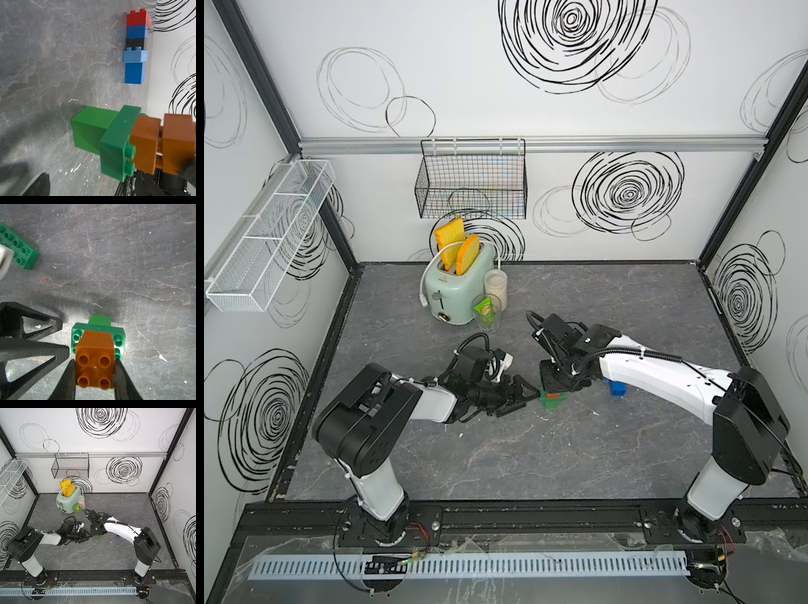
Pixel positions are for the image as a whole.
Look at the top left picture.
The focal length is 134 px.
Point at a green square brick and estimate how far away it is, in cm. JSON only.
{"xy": [90, 128], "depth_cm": 12.4}
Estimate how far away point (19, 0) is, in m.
0.075
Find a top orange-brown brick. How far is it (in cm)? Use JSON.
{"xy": [177, 143], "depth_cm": 8.7}
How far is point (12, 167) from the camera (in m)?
0.083
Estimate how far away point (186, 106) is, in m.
0.593
